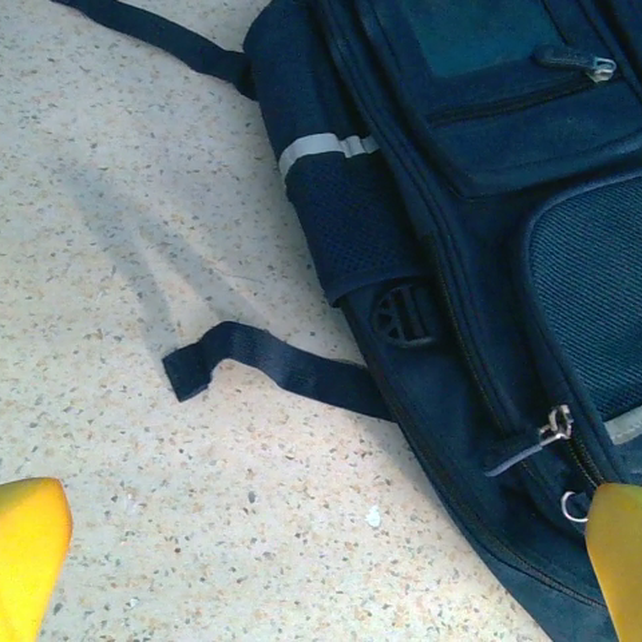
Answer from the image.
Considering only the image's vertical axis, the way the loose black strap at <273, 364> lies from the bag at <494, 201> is down.
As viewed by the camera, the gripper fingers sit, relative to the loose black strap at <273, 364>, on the right.
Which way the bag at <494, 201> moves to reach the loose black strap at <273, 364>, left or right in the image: left.
